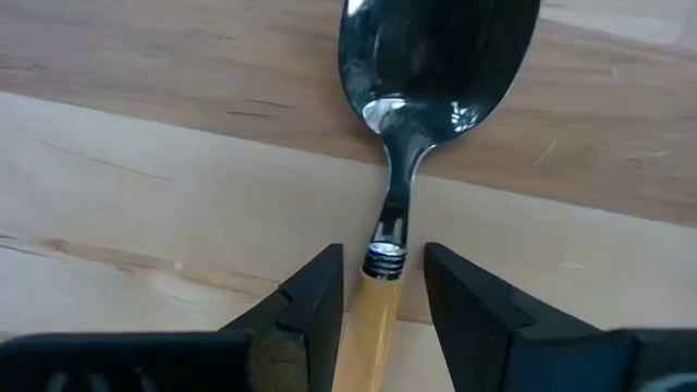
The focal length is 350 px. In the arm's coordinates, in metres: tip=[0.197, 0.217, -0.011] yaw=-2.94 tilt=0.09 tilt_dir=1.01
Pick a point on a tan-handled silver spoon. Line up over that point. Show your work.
Tan-handled silver spoon: pixel (410, 142)
Where the gripper would land: (389, 256)
Error right in the picture ≈ 0.005 m
Error up in the picture ≈ 0.038 m
Picture right, in the arm's axes = (cos(yaw), sin(yaw)) = (cos(-2.94), sin(-2.94)) = (-0.980, -0.200)
Picture up, in the arm's axes = (-sin(yaw), cos(yaw)) = (0.200, -0.980)
Move = error right × picture right + error up × picture up = 0.005 × (-0.980, -0.200) + 0.038 × (0.200, -0.980) = (0.003, -0.038) m
New position = tip + move = (0.197, 0.217) + (0.003, -0.038) = (0.200, 0.179) m
Length of the move = √(0.003² + (-0.038)²) = 0.038 m
Lined up already (within 0.02 m)? 0.038 ≥ 0.02, so no
